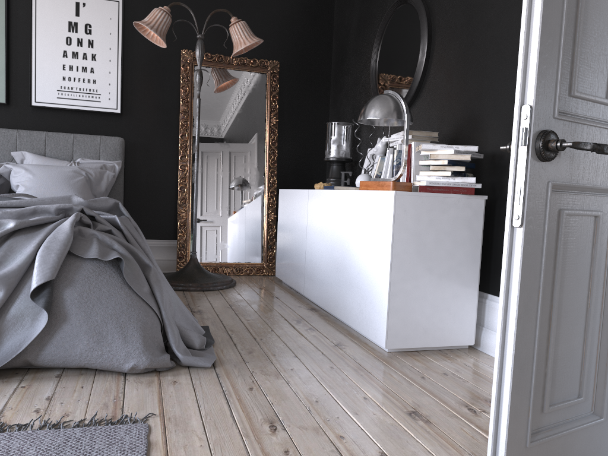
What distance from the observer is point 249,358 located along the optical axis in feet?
8.78

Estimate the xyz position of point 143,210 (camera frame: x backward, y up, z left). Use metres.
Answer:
(-5.18, 0.28, 1.58)

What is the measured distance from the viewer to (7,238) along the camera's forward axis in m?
2.45

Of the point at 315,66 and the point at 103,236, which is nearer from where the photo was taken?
the point at 103,236

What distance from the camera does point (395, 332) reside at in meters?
2.81

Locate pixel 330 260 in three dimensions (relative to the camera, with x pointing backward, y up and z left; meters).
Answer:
(-3.63, -0.15, -0.18)

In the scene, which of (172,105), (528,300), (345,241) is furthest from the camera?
(172,105)

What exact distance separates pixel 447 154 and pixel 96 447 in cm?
217

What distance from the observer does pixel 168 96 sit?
16.9 feet

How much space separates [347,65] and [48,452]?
4.43m

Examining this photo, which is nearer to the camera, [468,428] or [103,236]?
[468,428]

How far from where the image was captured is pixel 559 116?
1.32 metres

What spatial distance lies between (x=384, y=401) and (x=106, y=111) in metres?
3.99

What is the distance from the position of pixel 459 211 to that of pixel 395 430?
4.46 ft

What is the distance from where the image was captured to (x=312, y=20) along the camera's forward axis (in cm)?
550

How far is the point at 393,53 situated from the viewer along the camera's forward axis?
4.16 metres

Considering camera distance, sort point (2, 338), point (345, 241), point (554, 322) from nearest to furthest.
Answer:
point (554, 322) < point (2, 338) < point (345, 241)

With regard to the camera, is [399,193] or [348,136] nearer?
[399,193]

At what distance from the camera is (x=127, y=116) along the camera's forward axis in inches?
199

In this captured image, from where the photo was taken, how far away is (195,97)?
5160 millimetres

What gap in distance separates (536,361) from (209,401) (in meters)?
1.27

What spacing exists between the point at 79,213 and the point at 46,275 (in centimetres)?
43

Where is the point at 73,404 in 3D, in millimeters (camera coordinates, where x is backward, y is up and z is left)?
(-2012, -635, 882)
